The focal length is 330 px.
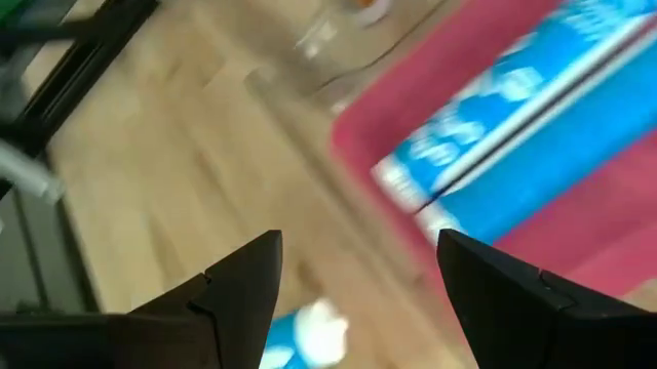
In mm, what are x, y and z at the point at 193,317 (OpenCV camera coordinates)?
(-24, 22, 55)

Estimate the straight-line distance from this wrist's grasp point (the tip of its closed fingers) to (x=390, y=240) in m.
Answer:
0.168

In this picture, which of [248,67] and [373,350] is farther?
[248,67]

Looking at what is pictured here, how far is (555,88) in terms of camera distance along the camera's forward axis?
0.203 metres

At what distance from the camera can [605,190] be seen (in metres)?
0.220

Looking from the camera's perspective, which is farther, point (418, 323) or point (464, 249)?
point (418, 323)

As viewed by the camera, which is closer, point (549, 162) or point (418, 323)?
point (549, 162)

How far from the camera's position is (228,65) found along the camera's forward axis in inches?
14.86

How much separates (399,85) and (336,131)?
0.269 feet

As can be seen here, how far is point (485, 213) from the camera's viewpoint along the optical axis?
216 millimetres

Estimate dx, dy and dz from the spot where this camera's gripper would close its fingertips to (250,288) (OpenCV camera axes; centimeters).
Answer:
(-3.0, 0.4, -3.3)

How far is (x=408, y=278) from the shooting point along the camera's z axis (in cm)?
26.1

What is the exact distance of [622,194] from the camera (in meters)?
0.215

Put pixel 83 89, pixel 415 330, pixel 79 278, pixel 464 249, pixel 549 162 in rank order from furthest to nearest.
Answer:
1. pixel 83 89
2. pixel 79 278
3. pixel 415 330
4. pixel 549 162
5. pixel 464 249

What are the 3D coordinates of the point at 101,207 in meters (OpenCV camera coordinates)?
(-0.300, 0.026, 0.427)

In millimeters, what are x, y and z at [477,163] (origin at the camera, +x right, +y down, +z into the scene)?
(94, -16, 220)

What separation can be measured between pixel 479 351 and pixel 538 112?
0.582ft

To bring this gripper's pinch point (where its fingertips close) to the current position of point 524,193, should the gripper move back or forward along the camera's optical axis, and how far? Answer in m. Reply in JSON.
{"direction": "forward", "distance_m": 0.100}

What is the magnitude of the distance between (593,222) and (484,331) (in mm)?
193

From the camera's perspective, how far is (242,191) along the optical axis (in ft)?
1.115

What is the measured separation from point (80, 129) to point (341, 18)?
0.407 m

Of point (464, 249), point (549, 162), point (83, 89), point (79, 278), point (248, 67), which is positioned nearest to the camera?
point (464, 249)

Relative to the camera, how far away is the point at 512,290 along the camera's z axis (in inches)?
2.75

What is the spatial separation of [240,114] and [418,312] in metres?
0.260

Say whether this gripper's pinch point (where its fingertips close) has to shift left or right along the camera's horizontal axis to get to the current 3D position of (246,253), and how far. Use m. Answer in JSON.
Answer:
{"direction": "left", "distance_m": 0.033}

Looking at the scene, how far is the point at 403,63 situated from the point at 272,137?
0.525 ft

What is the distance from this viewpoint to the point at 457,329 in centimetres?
24.2
